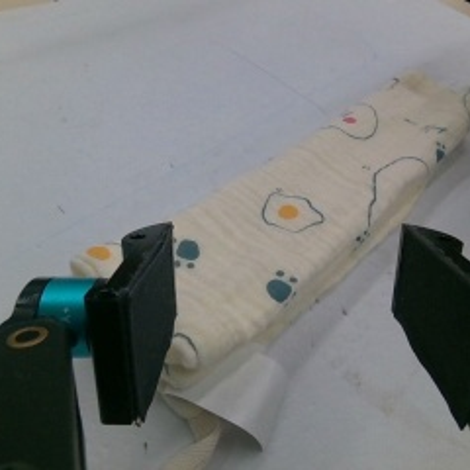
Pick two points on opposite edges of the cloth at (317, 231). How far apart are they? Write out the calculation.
Actual span: about 7.0 cm
Edges: (273, 159), (343, 273)
Span in the image = sqrt((343 - 273)^2 + (273 - 159)^2) = 134 px
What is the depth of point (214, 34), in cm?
35.2
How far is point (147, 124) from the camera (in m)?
0.262
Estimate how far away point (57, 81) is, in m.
0.273
